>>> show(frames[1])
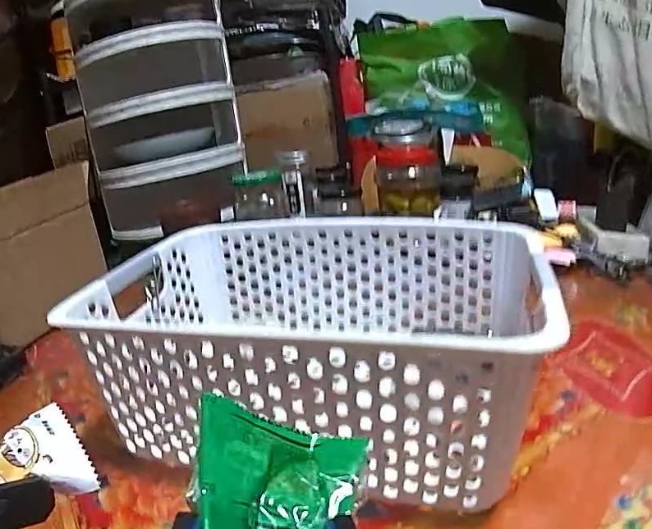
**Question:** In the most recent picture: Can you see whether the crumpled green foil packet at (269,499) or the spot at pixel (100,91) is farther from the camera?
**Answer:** the spot at pixel (100,91)

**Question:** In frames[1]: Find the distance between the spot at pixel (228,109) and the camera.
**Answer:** roughly 76.4 cm

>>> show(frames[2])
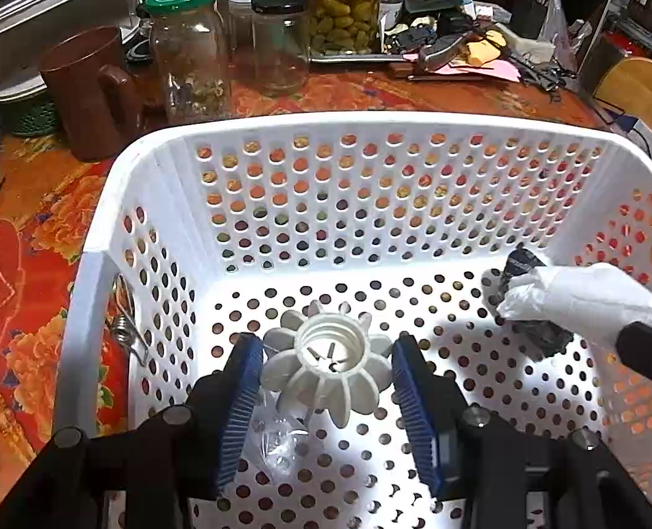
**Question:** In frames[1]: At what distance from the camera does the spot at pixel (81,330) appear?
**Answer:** roughly 28.5 cm

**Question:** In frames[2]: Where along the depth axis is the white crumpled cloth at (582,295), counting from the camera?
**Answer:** roughly 14.2 cm

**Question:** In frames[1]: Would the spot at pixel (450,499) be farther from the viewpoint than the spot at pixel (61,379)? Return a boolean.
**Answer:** false

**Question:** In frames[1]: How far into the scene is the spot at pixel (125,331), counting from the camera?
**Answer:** roughly 26.5 cm

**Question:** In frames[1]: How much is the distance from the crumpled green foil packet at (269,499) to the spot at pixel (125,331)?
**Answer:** roughly 17.3 cm

